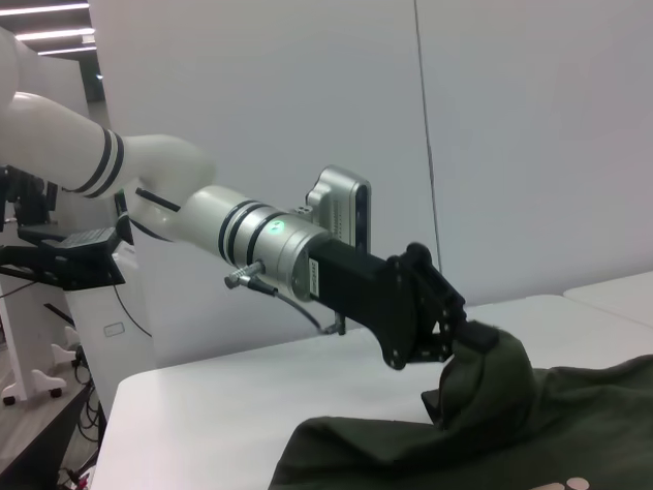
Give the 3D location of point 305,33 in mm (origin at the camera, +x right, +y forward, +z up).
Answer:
(-27, 814, 273)

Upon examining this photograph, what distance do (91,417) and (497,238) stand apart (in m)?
1.61

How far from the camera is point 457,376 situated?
451 millimetres

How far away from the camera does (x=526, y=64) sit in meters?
0.88

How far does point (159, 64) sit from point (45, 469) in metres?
0.53

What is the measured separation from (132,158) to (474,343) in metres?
0.33

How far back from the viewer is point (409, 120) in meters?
0.86

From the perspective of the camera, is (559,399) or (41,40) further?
(41,40)

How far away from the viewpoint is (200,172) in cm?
60.1

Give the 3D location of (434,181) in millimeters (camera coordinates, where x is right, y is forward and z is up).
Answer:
(153, 886, 90)

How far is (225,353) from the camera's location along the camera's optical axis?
856 millimetres

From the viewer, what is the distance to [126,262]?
5.460 ft

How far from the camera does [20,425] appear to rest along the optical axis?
2927 millimetres

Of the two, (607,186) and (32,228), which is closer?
(607,186)

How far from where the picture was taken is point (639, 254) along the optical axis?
0.97 metres

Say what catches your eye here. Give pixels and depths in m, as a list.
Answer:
- lifted cloth (483, 374): 0.442 m

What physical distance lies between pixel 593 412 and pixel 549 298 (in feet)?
1.43

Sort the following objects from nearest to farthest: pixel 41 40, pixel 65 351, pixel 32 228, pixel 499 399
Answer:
pixel 499 399 → pixel 32 228 → pixel 65 351 → pixel 41 40
